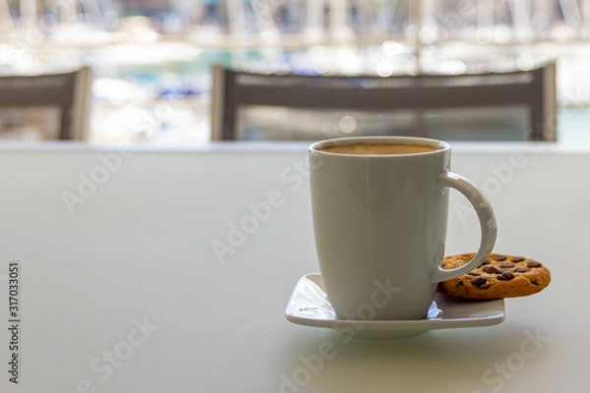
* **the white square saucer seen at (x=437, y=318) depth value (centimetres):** 76.0
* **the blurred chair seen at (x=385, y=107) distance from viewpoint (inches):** 63.9
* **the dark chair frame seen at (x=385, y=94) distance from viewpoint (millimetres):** 1624
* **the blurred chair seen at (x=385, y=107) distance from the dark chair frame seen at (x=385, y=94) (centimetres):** 1.8
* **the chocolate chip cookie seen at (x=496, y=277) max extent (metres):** 0.076
